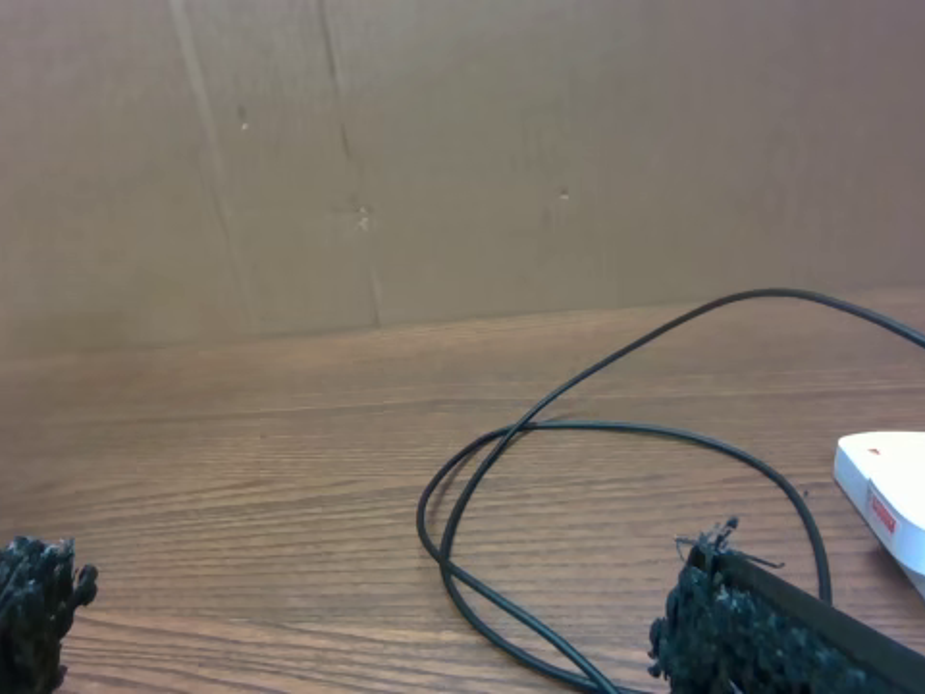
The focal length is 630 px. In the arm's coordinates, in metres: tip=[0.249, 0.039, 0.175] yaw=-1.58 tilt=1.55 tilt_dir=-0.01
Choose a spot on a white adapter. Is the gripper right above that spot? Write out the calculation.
White adapter: pixel (920, 484)
Spot straight below the gripper: below the picture
Offset right in the picture ≈ 0.219 m
Offset up in the picture ≈ 0.152 m
Picture right, in the arm's axes = (cos(yaw), sin(yaw)) = (cos(-1.58), sin(-1.58)) = (-0.009, -1.000)
Picture up, in the arm's axes = (-sin(yaw), cos(yaw)) = (1.000, -0.009)
Move = offset right · picture right + offset up · picture up = 0.219 · (-0.009, -1.000) + 0.152 · (1.000, -0.009) = (0.150, -0.220) m
New position = tip + move = (0.249, 0.039) + (0.150, -0.220) = (0.399, -0.181) m
Distance to move = √(0.150² + (-0.220)²) = 0.266 m
Lined up (within 0.02 m)? 0.266 ≥ 0.02, so no
